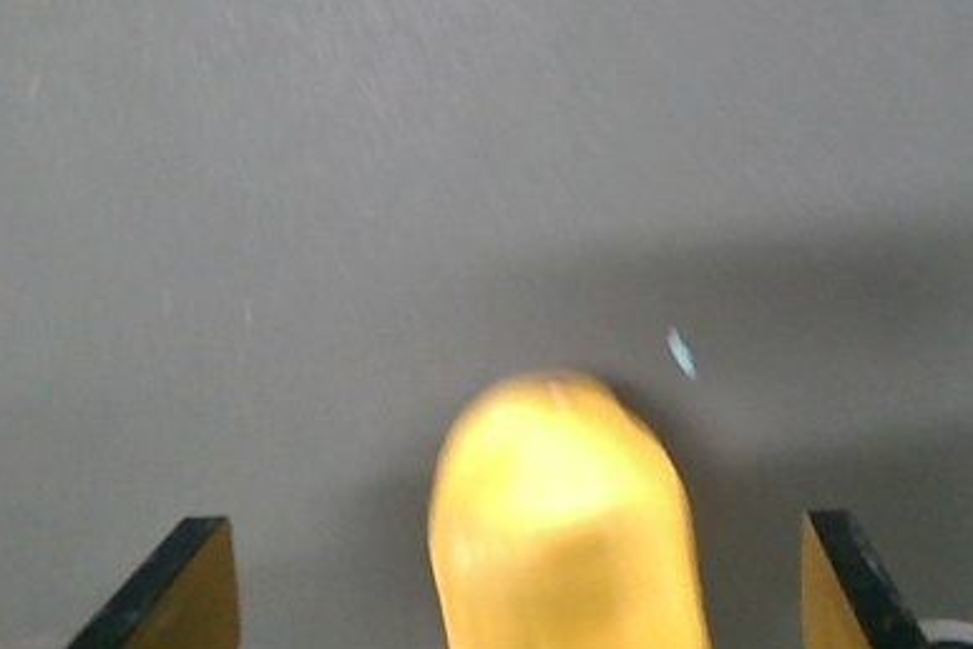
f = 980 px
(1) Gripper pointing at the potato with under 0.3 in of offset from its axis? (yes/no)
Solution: no
